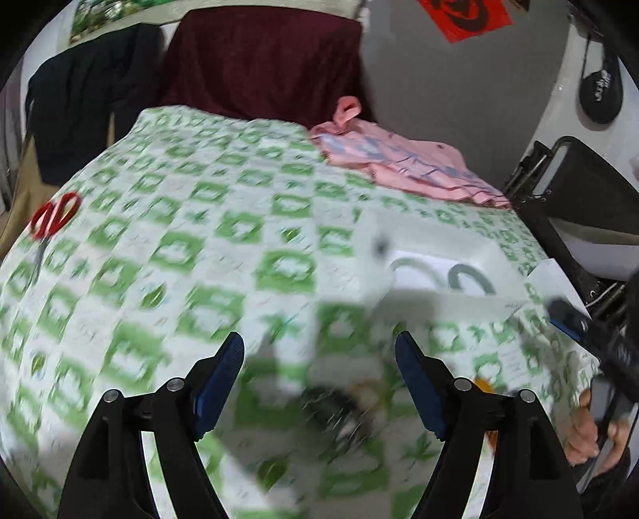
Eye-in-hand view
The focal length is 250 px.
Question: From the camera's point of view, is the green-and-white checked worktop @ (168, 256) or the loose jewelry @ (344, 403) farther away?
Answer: green-and-white checked worktop

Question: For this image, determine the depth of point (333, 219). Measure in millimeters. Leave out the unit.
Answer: 259

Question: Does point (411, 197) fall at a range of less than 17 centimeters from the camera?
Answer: No

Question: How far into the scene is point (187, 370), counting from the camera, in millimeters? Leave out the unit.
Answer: 123

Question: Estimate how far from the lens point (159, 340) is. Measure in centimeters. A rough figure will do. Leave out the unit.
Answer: 13

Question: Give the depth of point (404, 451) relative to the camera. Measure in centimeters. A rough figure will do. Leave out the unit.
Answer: 12

